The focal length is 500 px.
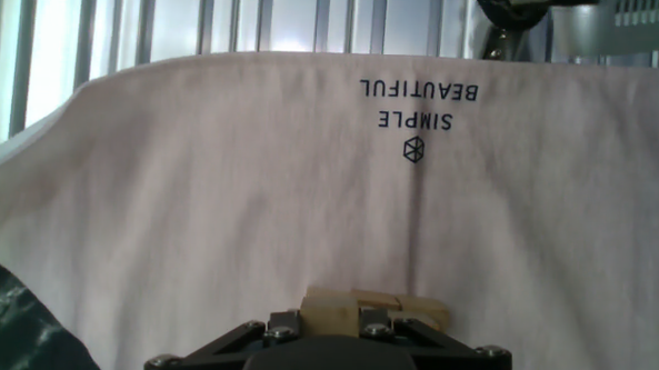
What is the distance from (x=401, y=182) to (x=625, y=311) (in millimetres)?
183

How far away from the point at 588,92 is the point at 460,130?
0.093 m

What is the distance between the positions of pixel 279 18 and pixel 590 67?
0.220 m

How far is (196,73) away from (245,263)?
13.2cm

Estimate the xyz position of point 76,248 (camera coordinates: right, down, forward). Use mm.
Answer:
(-170, 42, 342)

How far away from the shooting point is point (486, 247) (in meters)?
0.350

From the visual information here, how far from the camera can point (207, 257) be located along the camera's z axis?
34.5 cm

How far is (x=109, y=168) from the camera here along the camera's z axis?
13.47 inches

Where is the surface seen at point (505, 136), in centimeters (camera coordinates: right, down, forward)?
(12.3, -3.4, 35.0)

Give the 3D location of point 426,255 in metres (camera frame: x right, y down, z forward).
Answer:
(0.067, 0.049, 0.349)

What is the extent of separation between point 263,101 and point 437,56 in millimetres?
126

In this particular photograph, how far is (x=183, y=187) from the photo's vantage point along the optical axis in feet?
1.128

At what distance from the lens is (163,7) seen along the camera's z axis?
1.140ft

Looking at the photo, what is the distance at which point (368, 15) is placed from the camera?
352 mm

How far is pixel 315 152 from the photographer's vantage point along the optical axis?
1.138ft

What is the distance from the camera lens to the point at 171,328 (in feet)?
1.129

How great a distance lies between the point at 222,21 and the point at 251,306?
197mm

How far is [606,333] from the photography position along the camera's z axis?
0.354 metres
